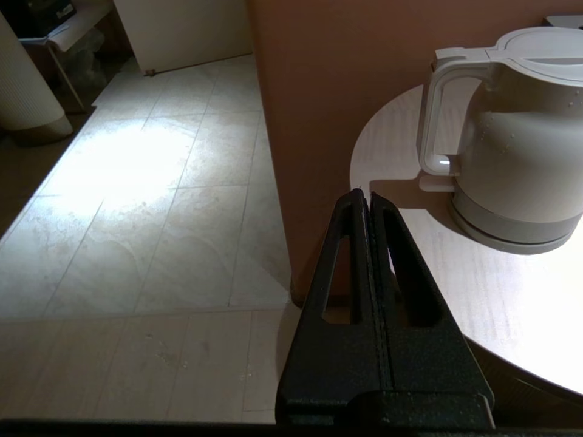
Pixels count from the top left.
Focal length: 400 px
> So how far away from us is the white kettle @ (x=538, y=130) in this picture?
0.312 m
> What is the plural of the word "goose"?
The plural of "goose" is "geese".
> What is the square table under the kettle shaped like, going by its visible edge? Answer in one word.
Round
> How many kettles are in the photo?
There is one kettle in the photo.
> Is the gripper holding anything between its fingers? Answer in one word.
No
